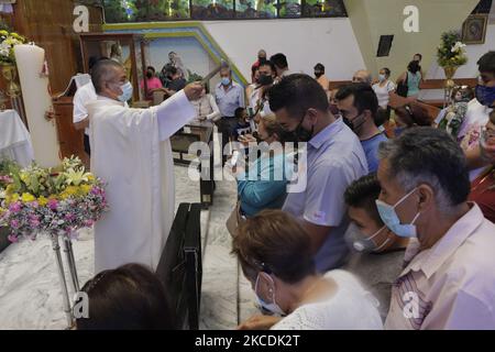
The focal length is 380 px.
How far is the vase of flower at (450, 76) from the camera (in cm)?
632.2
